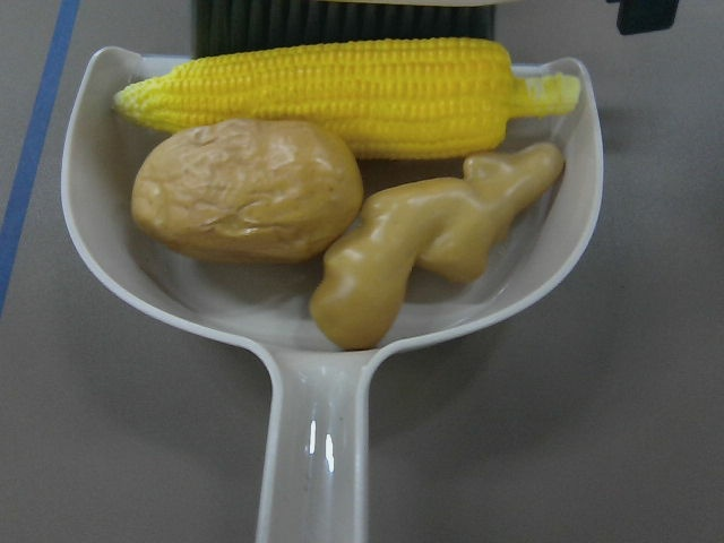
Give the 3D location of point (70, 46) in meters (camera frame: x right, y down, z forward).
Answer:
(-0.157, -0.122, 0.281)

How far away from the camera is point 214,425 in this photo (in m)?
0.224

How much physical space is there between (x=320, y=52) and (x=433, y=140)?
0.058 m

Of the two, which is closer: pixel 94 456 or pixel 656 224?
pixel 94 456

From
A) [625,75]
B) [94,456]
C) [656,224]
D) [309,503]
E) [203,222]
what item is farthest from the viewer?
[625,75]

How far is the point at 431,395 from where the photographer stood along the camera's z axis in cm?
22.8

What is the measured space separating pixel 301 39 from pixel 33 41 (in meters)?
0.156

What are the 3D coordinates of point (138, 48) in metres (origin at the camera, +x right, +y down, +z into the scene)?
(-0.120, -0.121, 0.281)

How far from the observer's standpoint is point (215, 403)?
226 mm

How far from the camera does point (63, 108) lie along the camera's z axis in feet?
0.884

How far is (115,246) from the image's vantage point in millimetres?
215

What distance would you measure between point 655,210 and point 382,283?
0.488 ft

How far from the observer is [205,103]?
21.5cm

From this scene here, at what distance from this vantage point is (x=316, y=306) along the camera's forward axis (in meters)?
0.205

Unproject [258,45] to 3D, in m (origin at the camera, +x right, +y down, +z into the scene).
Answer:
(-0.047, -0.104, 0.239)

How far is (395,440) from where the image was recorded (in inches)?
8.77

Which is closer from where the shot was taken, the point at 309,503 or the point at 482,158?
the point at 309,503

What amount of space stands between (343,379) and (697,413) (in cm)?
16.1

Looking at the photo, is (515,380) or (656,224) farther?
(656,224)

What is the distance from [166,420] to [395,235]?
0.125 m

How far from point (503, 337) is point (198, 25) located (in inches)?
7.83

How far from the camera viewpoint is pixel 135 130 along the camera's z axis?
24.4 centimetres

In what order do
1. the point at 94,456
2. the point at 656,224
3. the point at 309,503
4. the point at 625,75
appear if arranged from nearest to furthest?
the point at 309,503 → the point at 94,456 → the point at 656,224 → the point at 625,75
